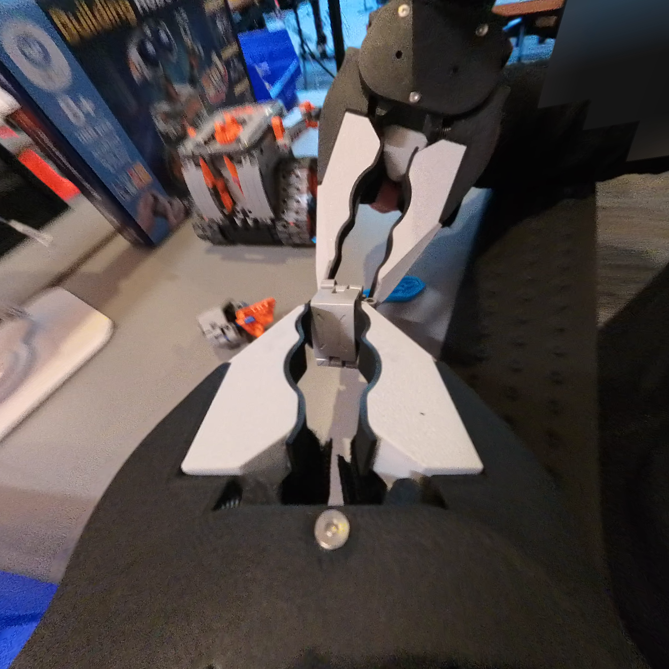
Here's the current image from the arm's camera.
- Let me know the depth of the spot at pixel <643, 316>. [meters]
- Around 0.199 meters
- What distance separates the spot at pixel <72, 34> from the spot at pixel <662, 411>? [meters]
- Around 0.562 meters
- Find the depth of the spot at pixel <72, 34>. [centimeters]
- Around 26.6 centimeters
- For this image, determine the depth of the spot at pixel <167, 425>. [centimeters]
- Around 7.2 centimeters
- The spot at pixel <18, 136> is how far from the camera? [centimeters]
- Around 115.9 centimeters
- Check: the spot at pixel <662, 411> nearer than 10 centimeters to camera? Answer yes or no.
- No
